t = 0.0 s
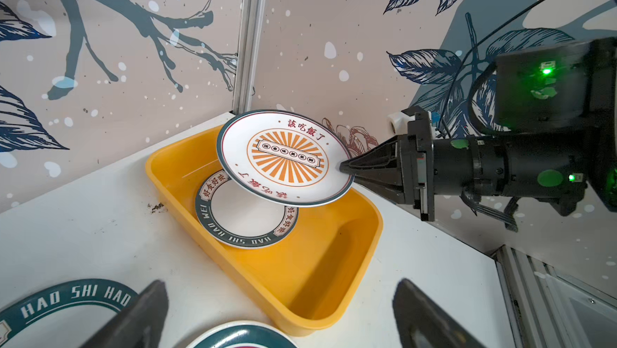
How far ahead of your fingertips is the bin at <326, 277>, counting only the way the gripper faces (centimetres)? 19
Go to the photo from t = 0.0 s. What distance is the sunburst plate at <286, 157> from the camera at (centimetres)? 31
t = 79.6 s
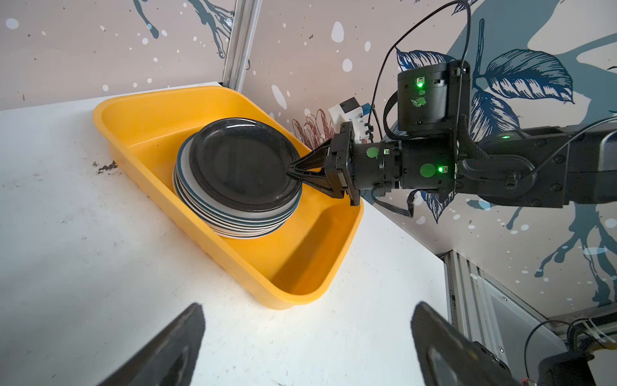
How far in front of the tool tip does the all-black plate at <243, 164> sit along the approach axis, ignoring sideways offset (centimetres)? 24
